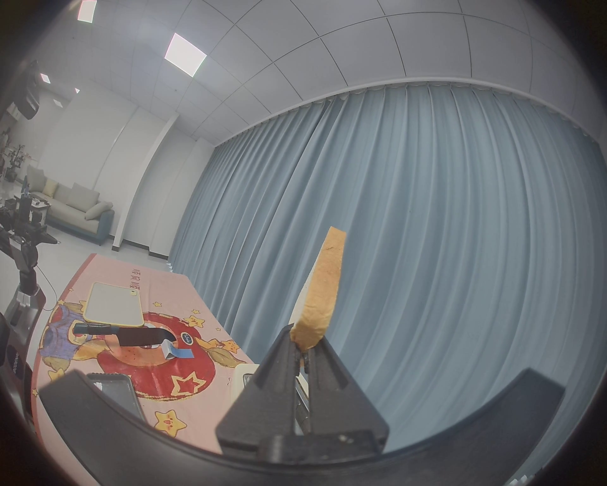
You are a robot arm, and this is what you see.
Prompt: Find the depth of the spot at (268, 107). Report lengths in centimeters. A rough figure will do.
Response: 184 centimeters

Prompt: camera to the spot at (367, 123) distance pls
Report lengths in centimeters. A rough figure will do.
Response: 102 centimeters

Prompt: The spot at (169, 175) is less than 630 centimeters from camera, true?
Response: yes

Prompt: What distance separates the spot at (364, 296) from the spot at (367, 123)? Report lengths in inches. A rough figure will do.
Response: 48 inches

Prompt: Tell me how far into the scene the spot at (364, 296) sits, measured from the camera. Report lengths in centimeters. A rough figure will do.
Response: 73 centimeters

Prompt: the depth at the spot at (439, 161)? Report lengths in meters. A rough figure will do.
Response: 0.64 meters

